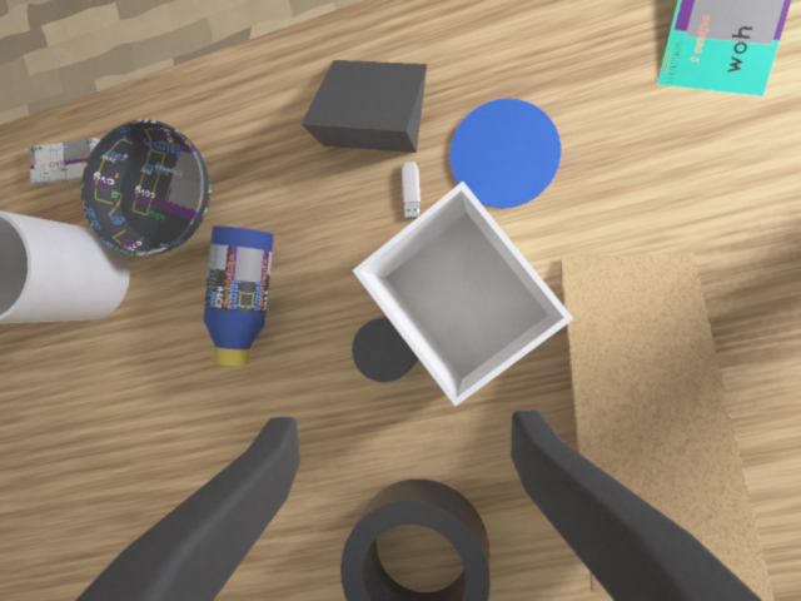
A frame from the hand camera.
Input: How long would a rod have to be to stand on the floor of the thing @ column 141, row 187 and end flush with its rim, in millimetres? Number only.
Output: 28
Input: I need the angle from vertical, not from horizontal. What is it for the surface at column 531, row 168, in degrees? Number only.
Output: 90
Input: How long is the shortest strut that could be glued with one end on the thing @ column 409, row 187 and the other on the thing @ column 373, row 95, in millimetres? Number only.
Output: 9
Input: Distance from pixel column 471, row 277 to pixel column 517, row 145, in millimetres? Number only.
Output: 110
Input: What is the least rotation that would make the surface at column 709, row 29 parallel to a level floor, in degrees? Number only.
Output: 12
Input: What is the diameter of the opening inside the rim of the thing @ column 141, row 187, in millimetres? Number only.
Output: 109
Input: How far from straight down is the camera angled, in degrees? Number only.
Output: 10
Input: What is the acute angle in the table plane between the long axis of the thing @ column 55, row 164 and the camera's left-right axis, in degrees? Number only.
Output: 4
